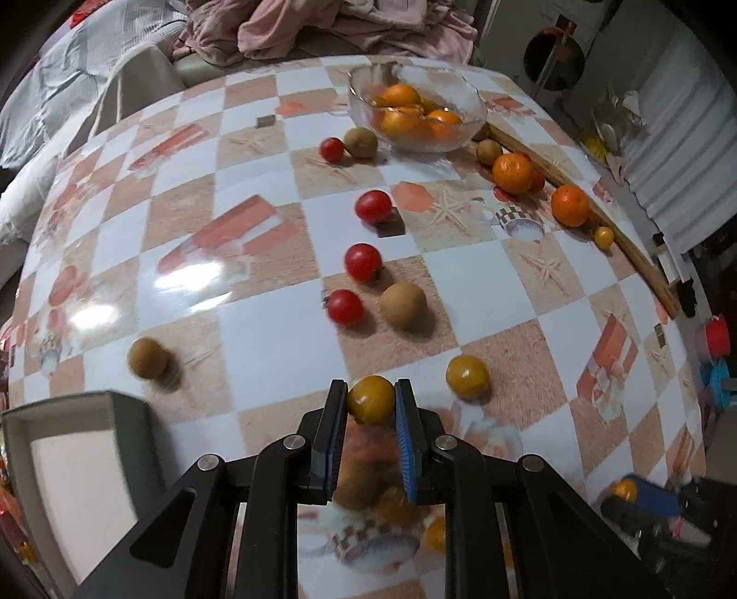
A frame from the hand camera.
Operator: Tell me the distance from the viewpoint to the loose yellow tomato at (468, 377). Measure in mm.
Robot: 138 mm
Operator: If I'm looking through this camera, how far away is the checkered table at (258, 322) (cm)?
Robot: 15.5 cm
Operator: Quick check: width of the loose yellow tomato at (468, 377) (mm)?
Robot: 21 mm
